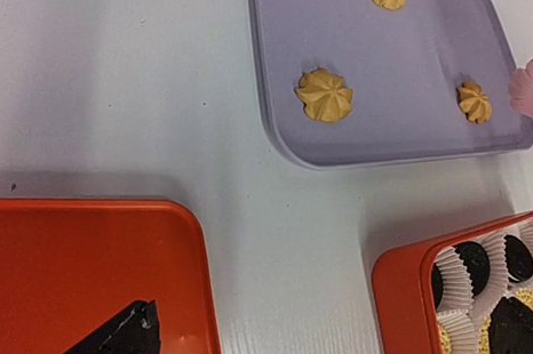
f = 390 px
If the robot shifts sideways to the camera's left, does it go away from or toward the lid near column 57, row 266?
Toward
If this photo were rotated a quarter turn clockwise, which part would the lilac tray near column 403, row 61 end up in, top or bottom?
Bottom
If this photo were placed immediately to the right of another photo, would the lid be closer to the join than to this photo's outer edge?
Yes
